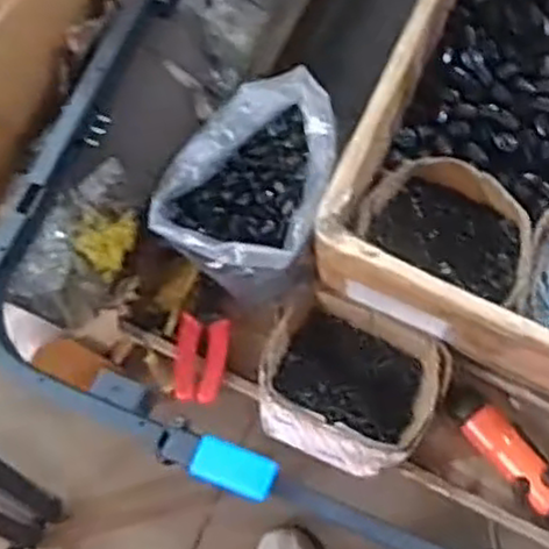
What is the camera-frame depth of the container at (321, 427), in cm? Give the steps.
Opposite edges: (264, 346), (429, 423)
True size across the line of sight: about 17.7 cm
Apparent size = sqrt((429 - 264)^2 + (423 - 346)^2) = 182 px
Focal length: about 830 px
Distance from the camera = focal length * true size / apparent size = 830 * 17.7 / 182 = 80.7 cm
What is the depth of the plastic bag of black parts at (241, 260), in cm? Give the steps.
Opposite edges: (326, 90), (188, 259)
True size across the line of sight: about 20.6 cm
Apparent size = sqrt((326 - 188)^2 + (259 - 90)^2) = 218 px
Distance from the camera = focal length * true size / apparent size = 830 * 20.6 / 218 = 78.4 cm
